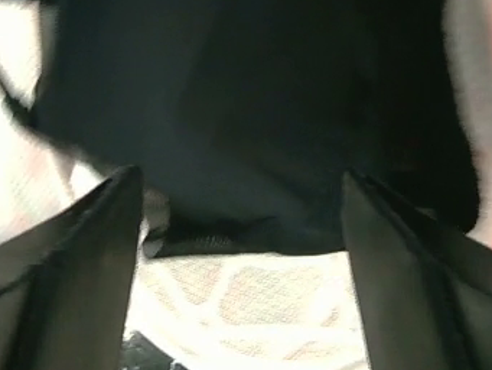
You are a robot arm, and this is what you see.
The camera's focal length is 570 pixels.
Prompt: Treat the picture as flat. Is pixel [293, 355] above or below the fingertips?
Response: below

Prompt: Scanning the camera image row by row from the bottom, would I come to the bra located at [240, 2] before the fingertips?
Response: no

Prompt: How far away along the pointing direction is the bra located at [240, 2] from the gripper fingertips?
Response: 4.7 centimetres

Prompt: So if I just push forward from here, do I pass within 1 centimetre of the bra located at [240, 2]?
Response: no

